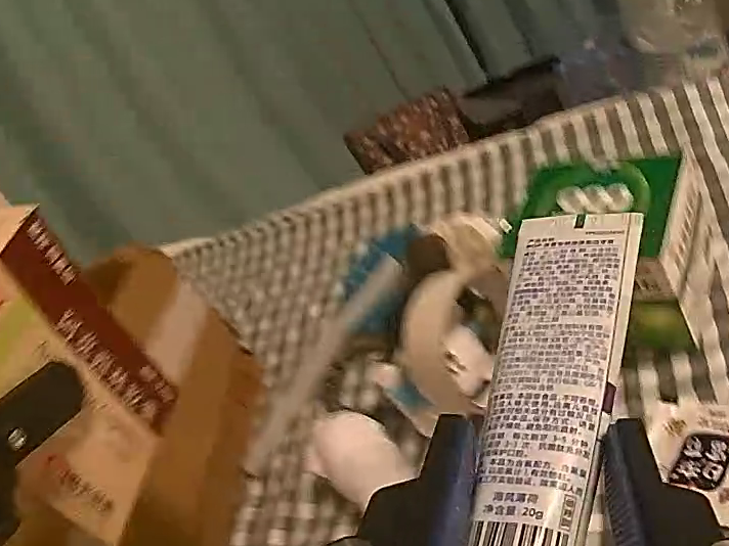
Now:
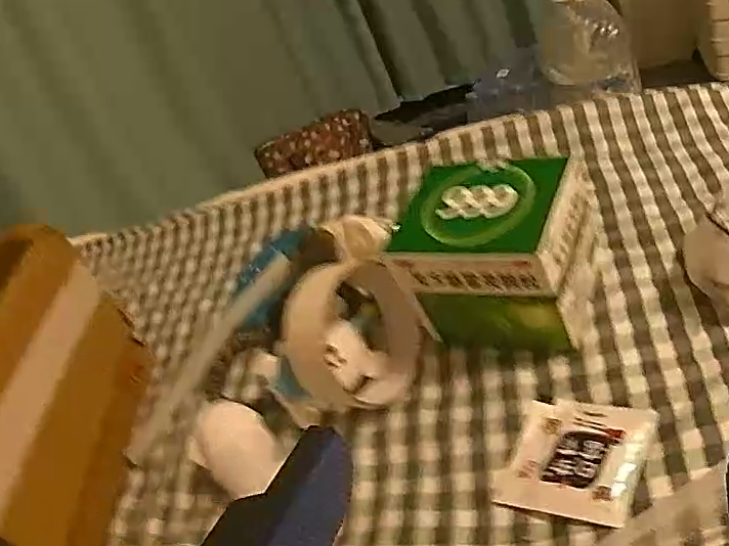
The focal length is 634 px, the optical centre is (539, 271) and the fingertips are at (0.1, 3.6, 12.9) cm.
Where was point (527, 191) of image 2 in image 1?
[642, 192]
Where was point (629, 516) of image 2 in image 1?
out of view
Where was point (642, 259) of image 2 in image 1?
out of view
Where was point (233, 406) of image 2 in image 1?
[352, 415]
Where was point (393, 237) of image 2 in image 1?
[506, 239]
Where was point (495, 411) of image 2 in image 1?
[619, 412]
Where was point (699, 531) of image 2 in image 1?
out of view
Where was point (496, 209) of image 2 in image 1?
[612, 211]
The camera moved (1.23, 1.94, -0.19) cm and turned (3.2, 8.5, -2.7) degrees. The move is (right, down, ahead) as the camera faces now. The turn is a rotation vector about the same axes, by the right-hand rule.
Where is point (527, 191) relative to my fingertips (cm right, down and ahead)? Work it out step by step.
In image 1: (642, 192)
Lens distortion: small
With the camera's turn undone = (642, 192) rotated by (-3.2, -8.5, 2.7) degrees = (549, 231)
Shift in y = 231 - 191 = 40 px
Pixels from centre = 231 - 271 = -40 px
Depth = (focal length * move down - pixels from centre * move ahead) / shift = (634 * 1.94 - (-40) * (-0.19)) / 40 = (1229.96 - 7.6) / 40 = 1222.36 / 40 = 30.6 cm
Right of the camera = (x - centre x) * depth / focal length = (527 - 539) * 30.6 / 634 = -0.6 cm
Down from the camera = (y - centre y) * depth / focal length = (191 - 271) * 30.6 / 634 = -3.9 cm
Offset = (right, down, depth) - fingertips = (-0.6, -3.9, 30.6) - (0.1, 3.6, 12.9) = (-0.7, -7.5, 17.7) cm
Between the fingers? no
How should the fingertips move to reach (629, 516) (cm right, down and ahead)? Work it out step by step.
In image 1: out of view, so can't triangulate
Depth ≈ 25.1 cm
Right of the camera ≈ 3.8 cm
Down from the camera ≈ 10.3 cm
Offset = (right, down, depth) - fingertips = (3.8, 10.3, 25.1) - (0.1, 3.6, 12.9) = (3.7, 6.7, 12.2) cm
Between the fingers? no
